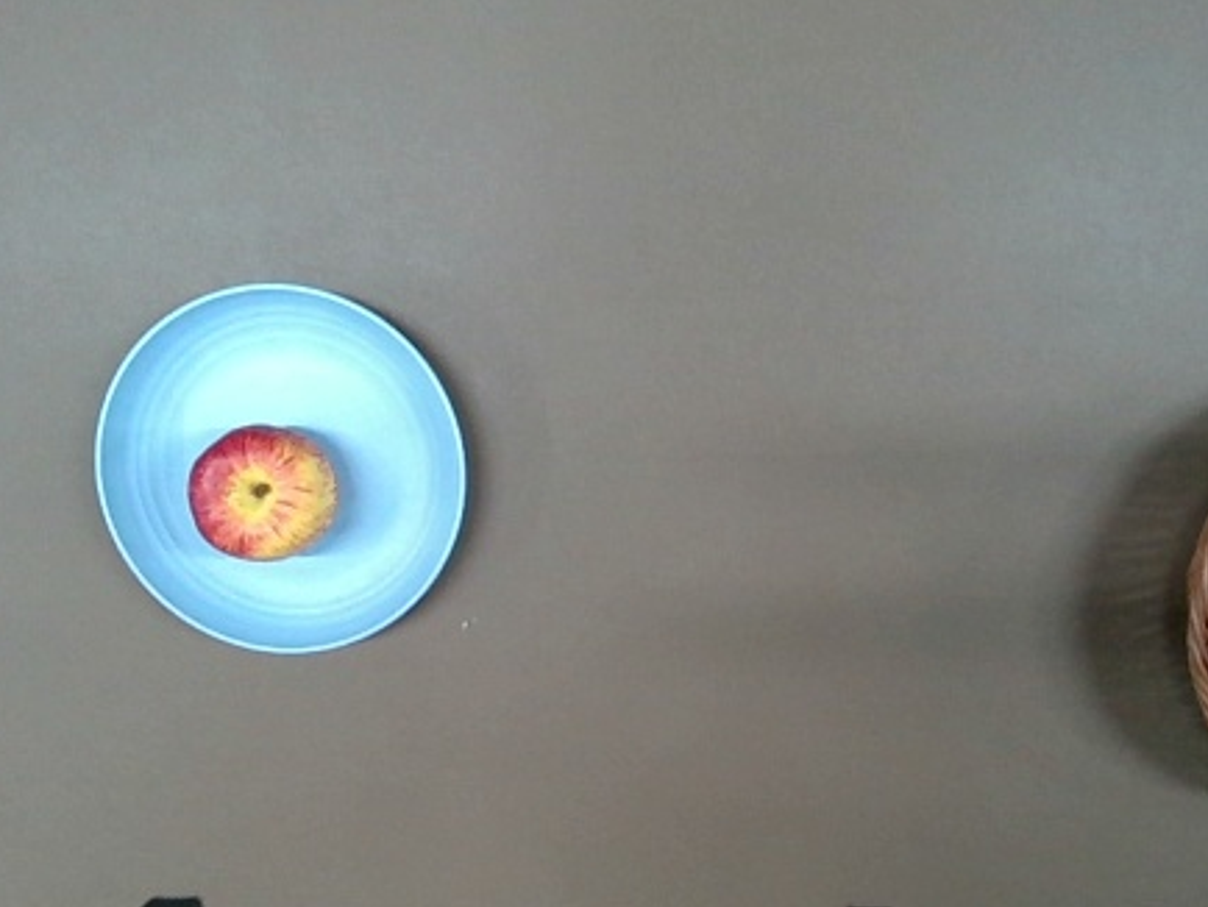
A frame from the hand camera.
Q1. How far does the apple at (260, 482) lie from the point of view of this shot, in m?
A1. 0.54 m

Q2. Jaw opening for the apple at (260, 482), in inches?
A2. 3 in

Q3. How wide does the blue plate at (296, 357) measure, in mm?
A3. 198 mm

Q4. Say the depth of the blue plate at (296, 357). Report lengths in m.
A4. 0.58 m

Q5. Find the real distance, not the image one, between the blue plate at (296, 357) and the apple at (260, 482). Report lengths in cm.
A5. 8 cm

